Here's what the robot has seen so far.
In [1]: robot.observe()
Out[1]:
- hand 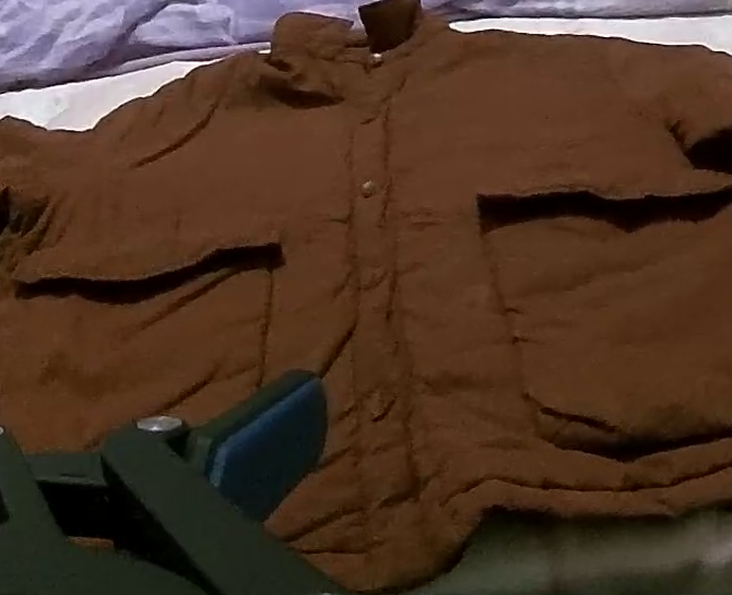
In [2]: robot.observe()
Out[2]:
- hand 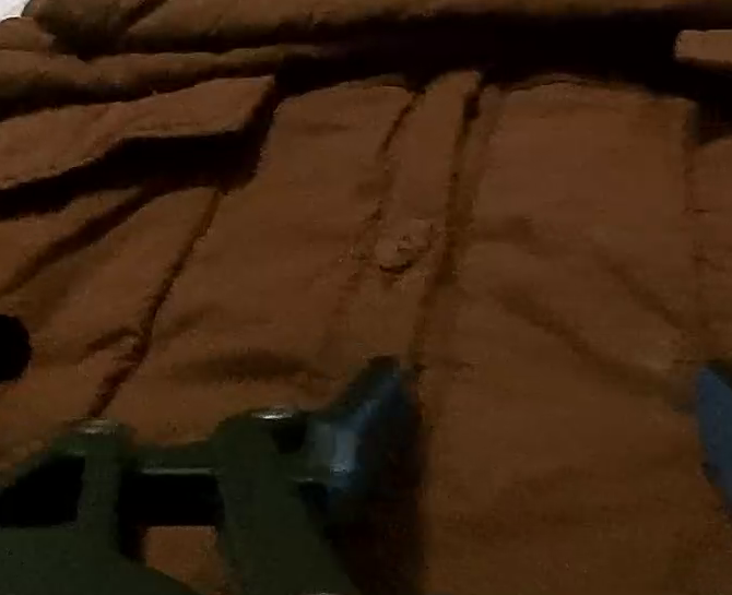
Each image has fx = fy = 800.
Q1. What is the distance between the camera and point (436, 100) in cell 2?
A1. ~22.5 centimetres

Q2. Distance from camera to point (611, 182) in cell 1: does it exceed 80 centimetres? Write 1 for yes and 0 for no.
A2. 0

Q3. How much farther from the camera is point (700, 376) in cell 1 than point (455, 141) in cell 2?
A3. 13.1 centimetres

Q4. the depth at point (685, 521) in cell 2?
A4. ~12.0 centimetres

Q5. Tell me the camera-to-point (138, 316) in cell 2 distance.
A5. ~19.4 centimetres

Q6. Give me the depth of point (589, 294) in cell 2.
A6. ~15.9 centimetres

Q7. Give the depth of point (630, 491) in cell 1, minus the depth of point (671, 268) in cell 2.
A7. 14.6 centimetres

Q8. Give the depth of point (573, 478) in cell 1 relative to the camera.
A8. ~31.1 centimetres

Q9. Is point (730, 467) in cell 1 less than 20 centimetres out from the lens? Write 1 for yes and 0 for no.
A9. 0

